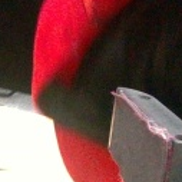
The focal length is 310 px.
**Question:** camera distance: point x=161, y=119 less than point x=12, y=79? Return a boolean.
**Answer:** True

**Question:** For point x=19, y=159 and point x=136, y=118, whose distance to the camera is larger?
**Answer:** Point x=19, y=159.

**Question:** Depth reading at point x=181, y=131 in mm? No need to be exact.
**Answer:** Approximately 85 millimeters.

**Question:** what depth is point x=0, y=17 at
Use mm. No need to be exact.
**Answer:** Approximately 1441 millimeters.

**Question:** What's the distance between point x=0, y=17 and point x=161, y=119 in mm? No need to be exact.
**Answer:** Approximately 1466 millimeters.

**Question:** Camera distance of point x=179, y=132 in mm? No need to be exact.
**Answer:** Approximately 84 millimeters.

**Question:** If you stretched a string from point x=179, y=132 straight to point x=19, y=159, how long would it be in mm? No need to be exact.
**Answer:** Approximately 425 millimeters.

